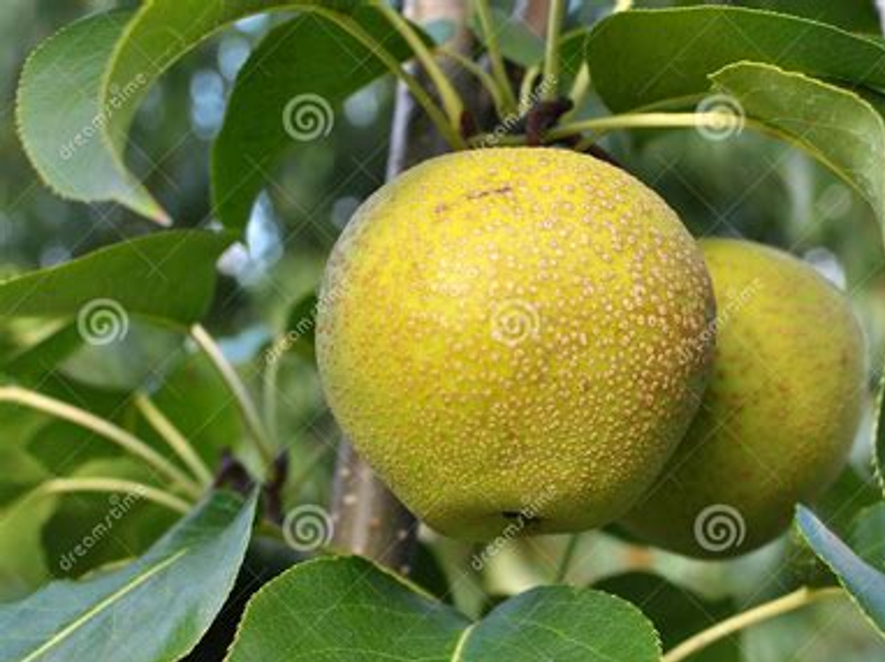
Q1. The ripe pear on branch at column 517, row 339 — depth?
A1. 0.406 meters

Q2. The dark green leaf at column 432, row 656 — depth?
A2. 0.427 meters

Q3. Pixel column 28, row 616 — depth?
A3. 0.451 meters

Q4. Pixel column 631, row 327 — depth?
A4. 0.414 meters

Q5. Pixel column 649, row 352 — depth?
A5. 0.417 meters

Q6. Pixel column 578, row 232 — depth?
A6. 0.415 meters

